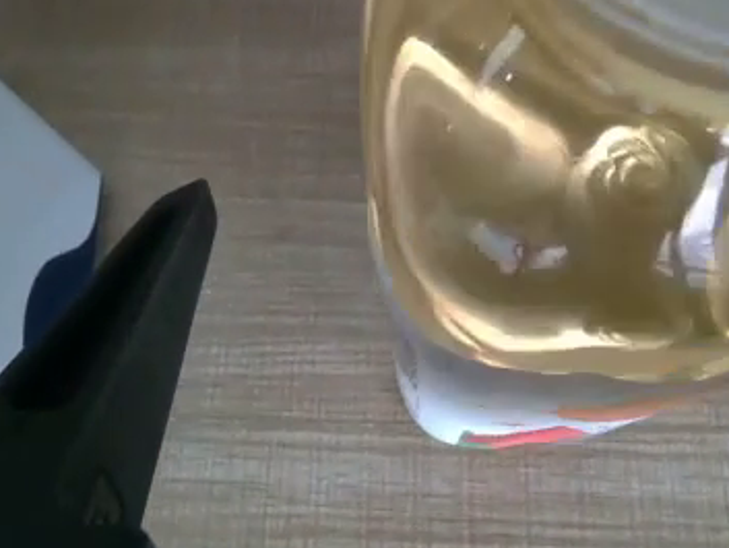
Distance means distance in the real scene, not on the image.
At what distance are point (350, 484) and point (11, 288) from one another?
98mm

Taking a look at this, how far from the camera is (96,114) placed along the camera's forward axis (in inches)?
9.04

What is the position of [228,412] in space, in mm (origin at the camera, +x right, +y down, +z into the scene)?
(-37, 38, 192)

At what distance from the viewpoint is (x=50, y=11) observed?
0.807 feet

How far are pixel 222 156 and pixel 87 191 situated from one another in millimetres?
42

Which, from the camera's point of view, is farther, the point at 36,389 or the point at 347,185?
the point at 347,185

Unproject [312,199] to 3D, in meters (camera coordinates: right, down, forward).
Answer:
(-0.016, -0.024, 0.214)

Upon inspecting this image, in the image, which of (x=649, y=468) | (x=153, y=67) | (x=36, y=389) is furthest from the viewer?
(x=153, y=67)

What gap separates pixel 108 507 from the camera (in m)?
0.081

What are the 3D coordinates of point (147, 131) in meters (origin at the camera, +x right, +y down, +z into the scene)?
(-0.071, -0.048, 0.226)

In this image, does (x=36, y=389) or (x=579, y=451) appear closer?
(x=36, y=389)

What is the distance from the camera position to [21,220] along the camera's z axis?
176 millimetres

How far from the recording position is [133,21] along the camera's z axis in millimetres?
243

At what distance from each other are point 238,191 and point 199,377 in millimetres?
60

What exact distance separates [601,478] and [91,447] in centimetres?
14.3

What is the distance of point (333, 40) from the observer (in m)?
0.236

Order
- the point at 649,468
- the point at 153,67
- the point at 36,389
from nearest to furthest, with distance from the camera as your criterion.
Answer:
1. the point at 36,389
2. the point at 649,468
3. the point at 153,67

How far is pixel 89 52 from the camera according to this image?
23.9cm

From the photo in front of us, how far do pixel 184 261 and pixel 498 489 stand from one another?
4.45 inches

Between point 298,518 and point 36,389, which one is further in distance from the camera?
point 298,518

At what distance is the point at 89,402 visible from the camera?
0.080 meters

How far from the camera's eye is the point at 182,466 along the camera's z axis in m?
0.187

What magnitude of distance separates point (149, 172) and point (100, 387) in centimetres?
15.1
